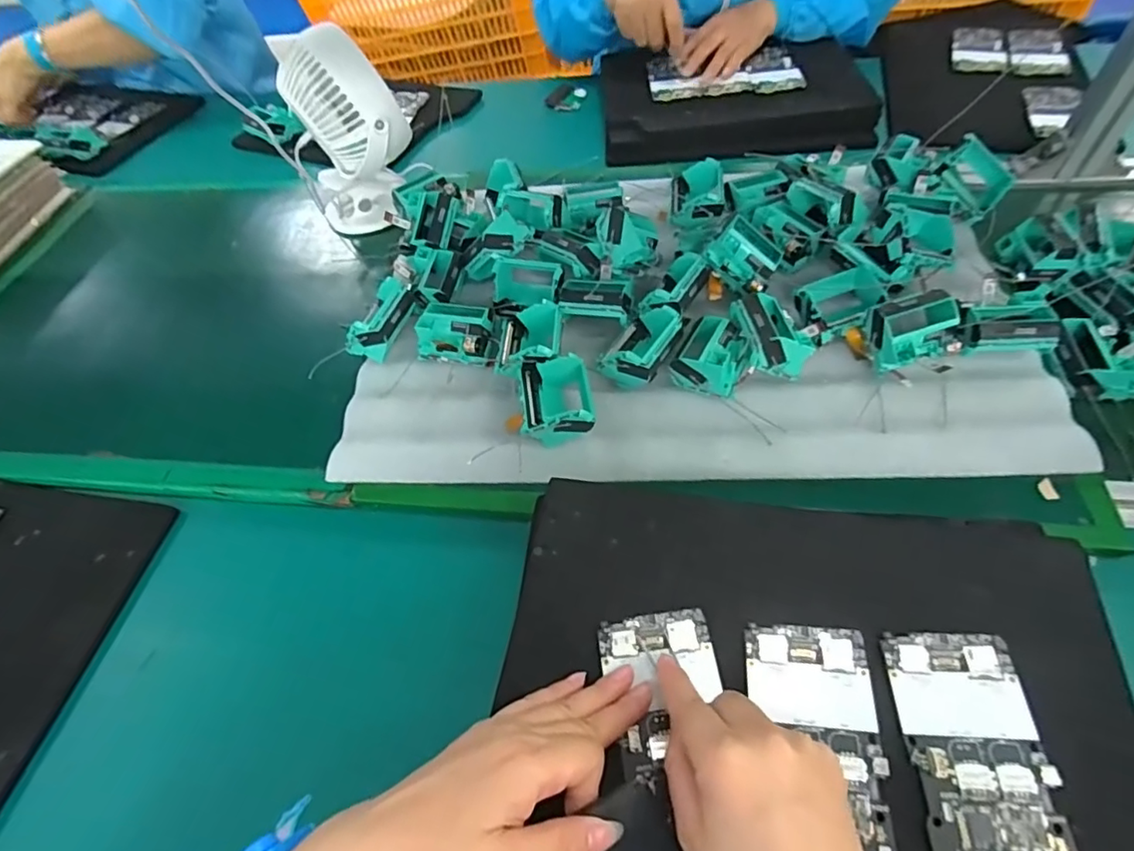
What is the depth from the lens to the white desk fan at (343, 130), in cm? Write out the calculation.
Edges: (312, 25), (388, 227)
Actual span across the view ≈ 24.8 cm
Apparent span = sqrt((388 - 312)^2 + (227 - 25)^2) = 216 px
Focal length ≈ 570 px
Distance from the camera = focal length * actual span / apparent span = 570 * 24.8 / 216 = 65.4 cm
